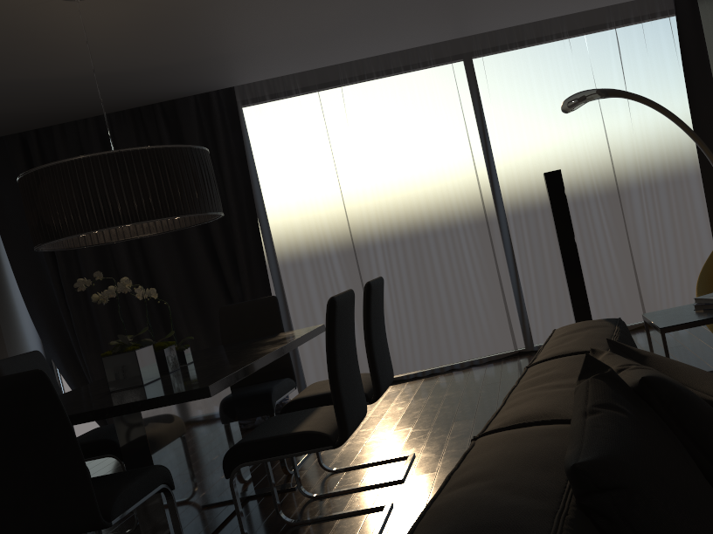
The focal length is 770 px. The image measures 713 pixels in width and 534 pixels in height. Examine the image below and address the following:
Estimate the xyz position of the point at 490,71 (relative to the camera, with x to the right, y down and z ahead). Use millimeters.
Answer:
(1075, -1570, 6093)

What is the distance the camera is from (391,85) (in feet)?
20.4

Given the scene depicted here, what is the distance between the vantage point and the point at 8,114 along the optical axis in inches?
218

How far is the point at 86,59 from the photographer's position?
4630mm

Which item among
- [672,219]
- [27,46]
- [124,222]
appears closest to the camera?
[124,222]

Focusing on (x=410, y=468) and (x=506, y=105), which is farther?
(x=506, y=105)

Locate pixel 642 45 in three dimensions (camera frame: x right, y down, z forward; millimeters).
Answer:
(2277, -1776, 5893)

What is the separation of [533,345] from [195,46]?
338 cm

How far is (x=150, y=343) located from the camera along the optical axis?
3381mm

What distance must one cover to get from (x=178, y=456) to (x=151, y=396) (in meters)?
0.67

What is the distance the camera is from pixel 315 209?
6280 millimetres

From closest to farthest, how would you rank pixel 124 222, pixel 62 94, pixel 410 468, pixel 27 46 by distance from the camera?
pixel 124 222
pixel 410 468
pixel 27 46
pixel 62 94

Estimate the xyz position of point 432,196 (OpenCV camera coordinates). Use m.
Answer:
(0.61, -0.57, 6.19)

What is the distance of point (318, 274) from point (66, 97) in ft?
7.14

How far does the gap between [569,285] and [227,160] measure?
3.65 metres

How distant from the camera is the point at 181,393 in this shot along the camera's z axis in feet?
9.26

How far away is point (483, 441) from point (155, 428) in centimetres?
209

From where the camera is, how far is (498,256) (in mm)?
6143

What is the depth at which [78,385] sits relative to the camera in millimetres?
6462

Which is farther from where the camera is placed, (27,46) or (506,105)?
(506,105)

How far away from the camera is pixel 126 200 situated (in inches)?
130

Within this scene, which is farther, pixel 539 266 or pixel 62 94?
pixel 539 266

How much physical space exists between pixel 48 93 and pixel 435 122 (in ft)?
8.91
